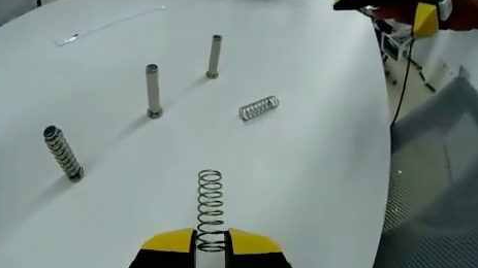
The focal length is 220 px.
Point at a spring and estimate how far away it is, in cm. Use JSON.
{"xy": [212, 206], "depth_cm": 16.5}
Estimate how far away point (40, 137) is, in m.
0.184
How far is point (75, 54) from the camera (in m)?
0.306
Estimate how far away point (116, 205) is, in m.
0.154
